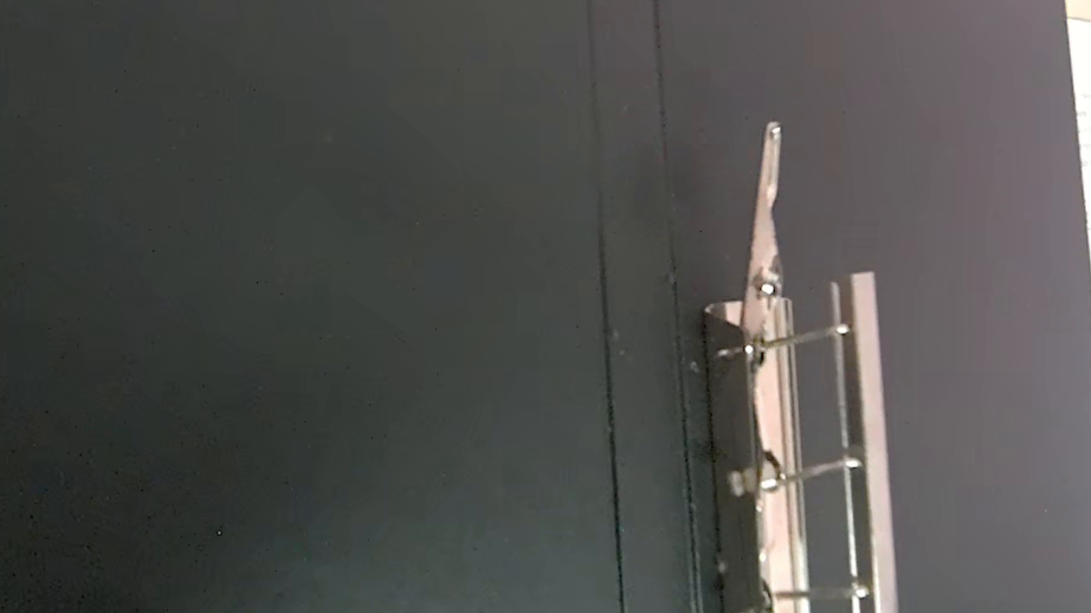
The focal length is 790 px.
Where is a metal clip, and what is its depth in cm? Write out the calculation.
Position in the image: (753, 334)
Edges: (718, 479), (888, 467)
Size in pixels = √((888 − 718)² + (479 − 467)²) = 170 px
True size ≈ 3.4 cm
Distance from the camera = focal length × true size / size in pixels = 790 × 3.4 / 170 = 15.8 cm
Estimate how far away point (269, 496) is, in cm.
10.6
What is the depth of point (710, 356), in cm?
16.5
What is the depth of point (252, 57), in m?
0.109
